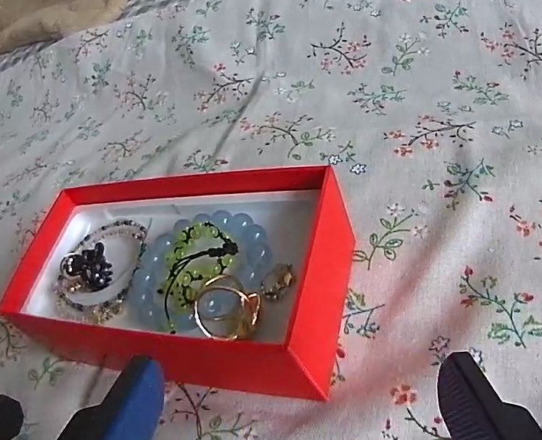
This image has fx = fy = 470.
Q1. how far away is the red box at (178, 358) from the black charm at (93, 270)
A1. 3.0 in

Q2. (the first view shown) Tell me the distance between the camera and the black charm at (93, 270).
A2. 9.4 in

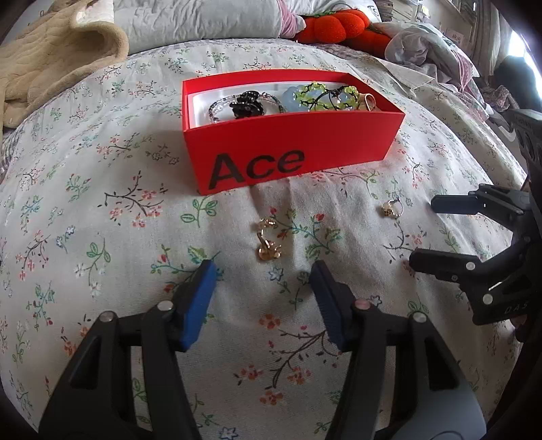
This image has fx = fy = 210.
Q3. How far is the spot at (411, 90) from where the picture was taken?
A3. 14.1 in

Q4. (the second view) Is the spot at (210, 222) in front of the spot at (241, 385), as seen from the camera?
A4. no

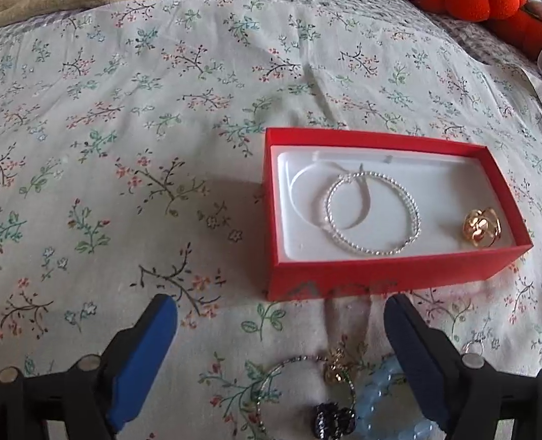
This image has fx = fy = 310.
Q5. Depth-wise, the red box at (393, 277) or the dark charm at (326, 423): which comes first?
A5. the dark charm

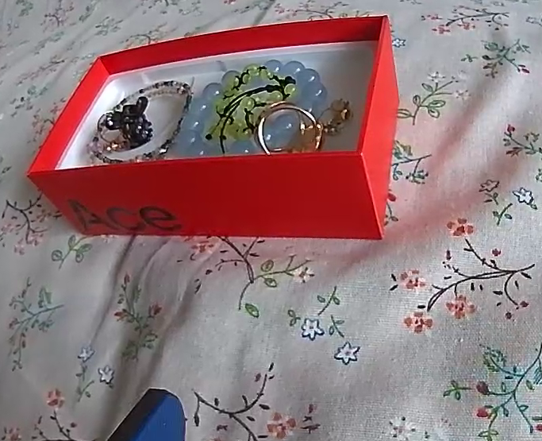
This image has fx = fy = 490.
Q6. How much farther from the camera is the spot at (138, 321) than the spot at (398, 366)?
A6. 1.9 in

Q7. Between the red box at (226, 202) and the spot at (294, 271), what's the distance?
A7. 1.7 in

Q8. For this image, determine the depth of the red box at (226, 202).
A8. 8.4 in

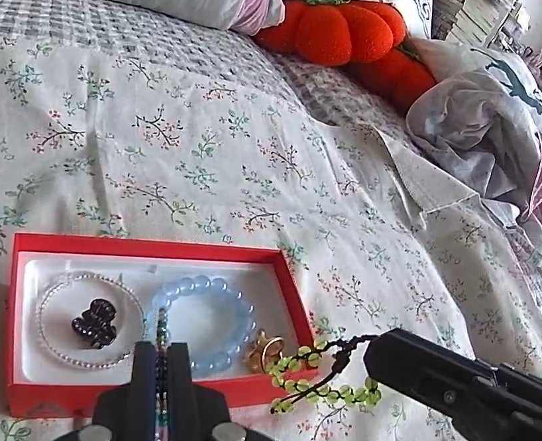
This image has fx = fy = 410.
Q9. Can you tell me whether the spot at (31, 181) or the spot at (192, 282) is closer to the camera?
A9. the spot at (192, 282)

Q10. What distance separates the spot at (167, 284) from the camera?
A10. 9.4 in

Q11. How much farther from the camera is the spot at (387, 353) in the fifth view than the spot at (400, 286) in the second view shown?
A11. 1.6 in

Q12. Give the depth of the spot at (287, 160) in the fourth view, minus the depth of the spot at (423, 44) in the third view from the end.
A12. -7.7 in

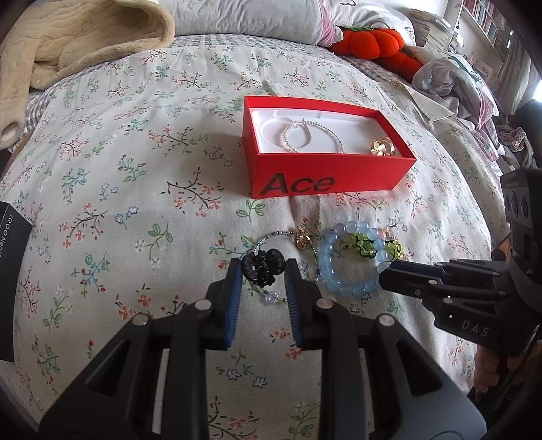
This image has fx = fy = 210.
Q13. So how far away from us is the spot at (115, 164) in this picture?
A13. 7.4 in

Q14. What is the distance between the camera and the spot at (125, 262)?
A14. 5.4 in

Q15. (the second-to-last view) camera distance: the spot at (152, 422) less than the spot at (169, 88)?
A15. yes

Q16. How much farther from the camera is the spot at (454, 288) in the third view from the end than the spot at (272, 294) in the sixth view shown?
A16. 1.6 in

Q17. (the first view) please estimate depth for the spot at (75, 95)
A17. 20.5 in

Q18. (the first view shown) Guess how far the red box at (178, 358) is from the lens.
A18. 7.8 in

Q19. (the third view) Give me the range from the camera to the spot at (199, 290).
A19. 7.1 in

